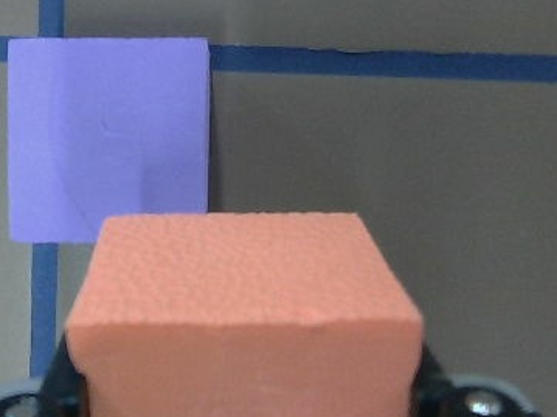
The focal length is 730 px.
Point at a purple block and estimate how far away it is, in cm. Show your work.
Position in the image: (107, 115)
Opposite edges: (8, 141), (207, 141)
Apparent size = 207 - 8 = 199 px
Real size ≈ 5.9 cm
Depth = focal length * real size / apparent size = 730 * 5.9 / 199 = 21.6 cm
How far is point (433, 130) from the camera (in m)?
0.271
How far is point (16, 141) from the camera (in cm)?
21.5
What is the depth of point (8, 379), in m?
0.288
